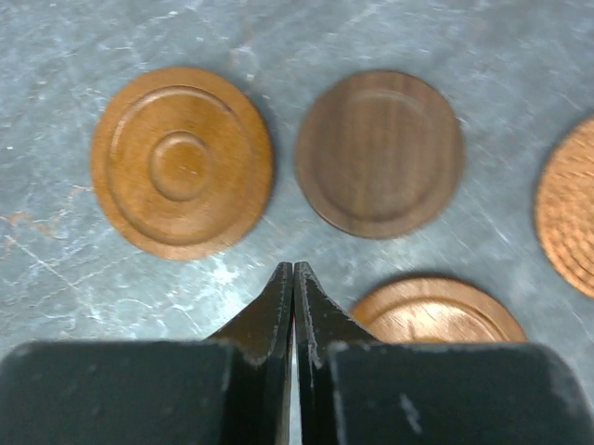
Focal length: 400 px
The depth of the surface at (253,336) is eighty millimetres.
The depth of the surface at (240,280) is two hundred forty millimetres.
From the viewpoint of this photo, the surface at (489,339) is two hundred thirteen millimetres away.
From the viewpoint of this photo, the surface at (176,252) is two hundred thirty-four millimetres away.
The range from the camera to the surface at (269,178) is two hundred twenty-three millimetres.
